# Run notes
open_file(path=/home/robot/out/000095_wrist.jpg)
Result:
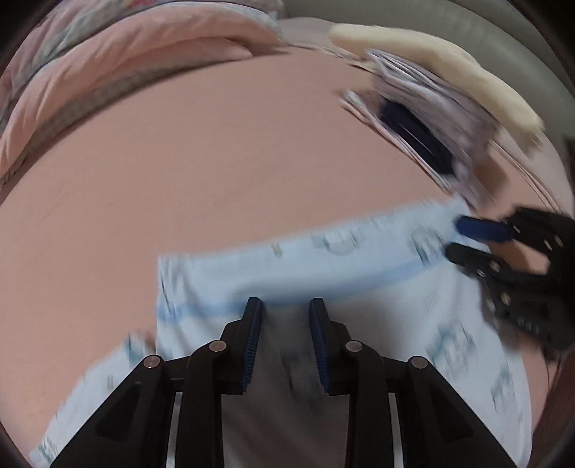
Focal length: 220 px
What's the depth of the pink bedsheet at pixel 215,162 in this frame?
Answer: I'd say 167 mm.
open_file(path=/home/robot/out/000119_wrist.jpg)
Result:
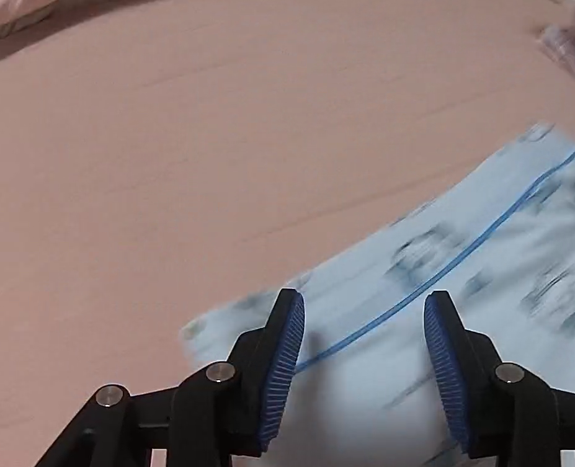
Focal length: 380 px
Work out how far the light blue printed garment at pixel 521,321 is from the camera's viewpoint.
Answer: Looks like 157 mm.
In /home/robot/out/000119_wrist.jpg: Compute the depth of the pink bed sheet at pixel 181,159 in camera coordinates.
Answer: Its depth is about 253 mm.
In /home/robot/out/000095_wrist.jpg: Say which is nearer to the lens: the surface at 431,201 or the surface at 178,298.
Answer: That would be the surface at 178,298.
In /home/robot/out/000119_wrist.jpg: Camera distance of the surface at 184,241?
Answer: Close to 213 mm.
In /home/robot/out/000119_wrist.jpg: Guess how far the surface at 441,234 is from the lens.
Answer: Somewhere near 194 mm.
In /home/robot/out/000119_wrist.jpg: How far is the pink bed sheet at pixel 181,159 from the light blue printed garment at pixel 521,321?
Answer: Looks like 228 mm.
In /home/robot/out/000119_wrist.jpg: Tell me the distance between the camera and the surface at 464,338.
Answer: Approximately 90 mm.
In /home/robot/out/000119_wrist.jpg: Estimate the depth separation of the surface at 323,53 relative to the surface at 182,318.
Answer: 140 mm.
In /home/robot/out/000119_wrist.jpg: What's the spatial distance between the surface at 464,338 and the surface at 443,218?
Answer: It comes to 124 mm.
